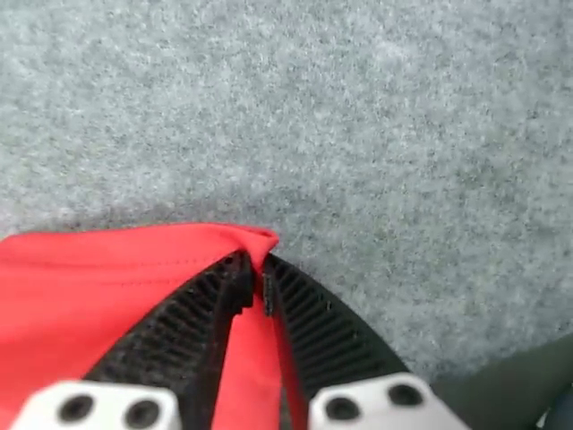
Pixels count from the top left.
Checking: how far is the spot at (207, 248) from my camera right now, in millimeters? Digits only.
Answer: 143
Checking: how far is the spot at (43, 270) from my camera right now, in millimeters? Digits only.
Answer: 141
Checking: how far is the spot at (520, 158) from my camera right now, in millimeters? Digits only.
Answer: 153
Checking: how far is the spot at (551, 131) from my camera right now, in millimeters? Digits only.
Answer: 153
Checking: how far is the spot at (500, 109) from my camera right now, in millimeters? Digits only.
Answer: 153
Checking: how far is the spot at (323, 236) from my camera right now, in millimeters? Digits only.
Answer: 153
